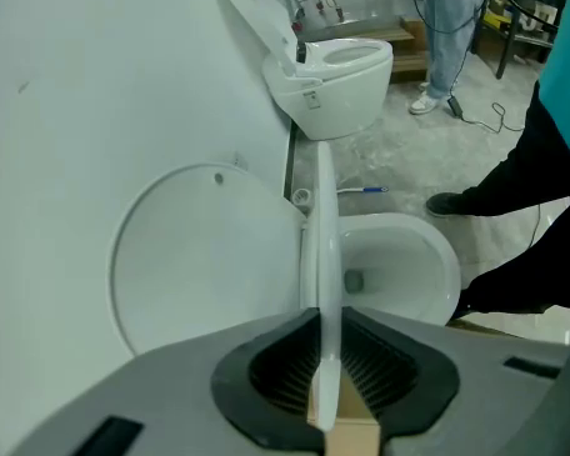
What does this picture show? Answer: It shows a gripper at the raised seat of a white toilet, with a second toilet and people's legs in the background.
Which is nearest the camera out of the lid at <208, 261> and the point at <435, 289>? Answer: The lid at <208, 261> is nearer the lens.
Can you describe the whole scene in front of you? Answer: My gripper is close to a white toilet seat, which stands on edge over an open toilet bowl beside a white wall. Another white toilet is further back, and a blue-handled tool lies on the grey floor. Parts of two people are visible on the right, along with some cables.
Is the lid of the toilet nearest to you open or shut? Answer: The lid of the nearest toilet is open.
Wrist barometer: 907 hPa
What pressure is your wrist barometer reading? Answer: 907 hPa
Length of the straight line joining the bowl at <400, 261> and the point at <280, 110>? Answer: That's roughly 101.6 cm.
